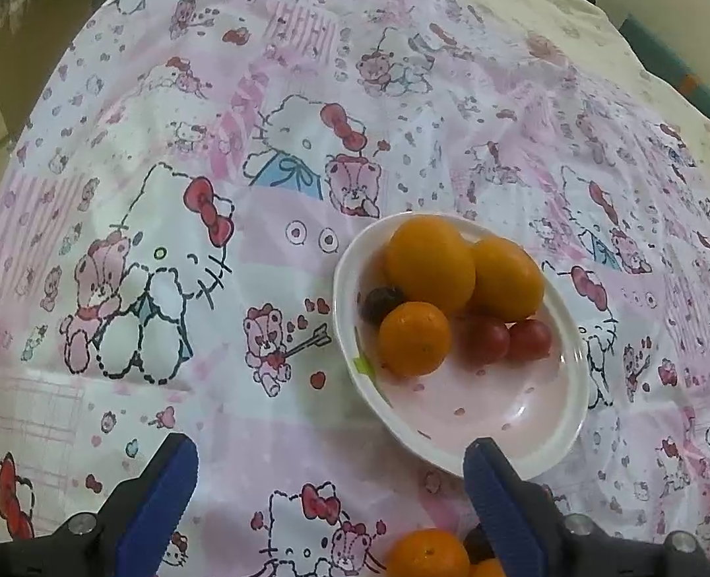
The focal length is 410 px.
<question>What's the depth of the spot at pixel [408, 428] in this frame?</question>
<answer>The depth of the spot at pixel [408, 428] is 0.204 m.</answer>
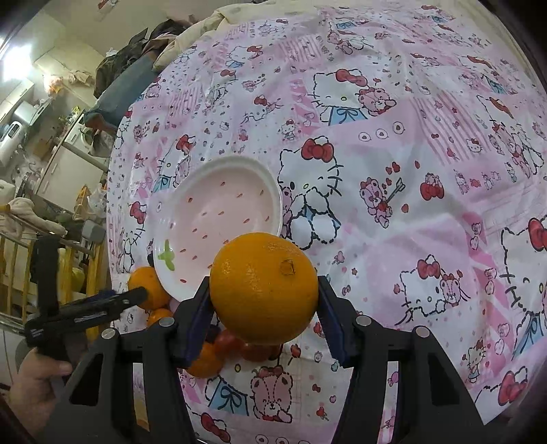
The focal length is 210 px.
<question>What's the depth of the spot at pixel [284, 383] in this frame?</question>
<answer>The depth of the spot at pixel [284, 383] is 0.156 m.</answer>
